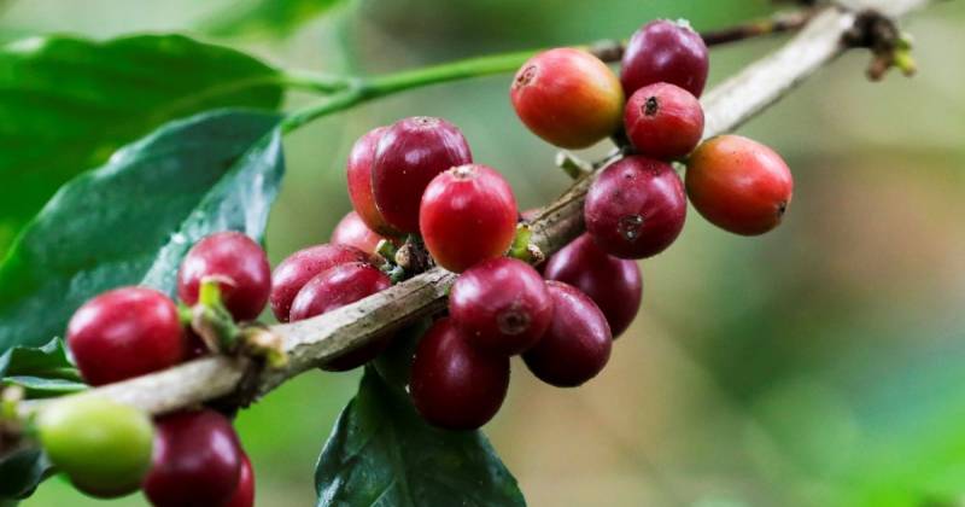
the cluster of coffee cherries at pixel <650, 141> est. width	31 mm
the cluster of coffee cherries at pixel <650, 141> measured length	44 mm
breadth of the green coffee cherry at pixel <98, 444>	13 mm
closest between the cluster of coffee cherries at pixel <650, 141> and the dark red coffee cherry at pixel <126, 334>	the dark red coffee cherry
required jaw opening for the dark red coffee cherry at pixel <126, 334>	14 mm
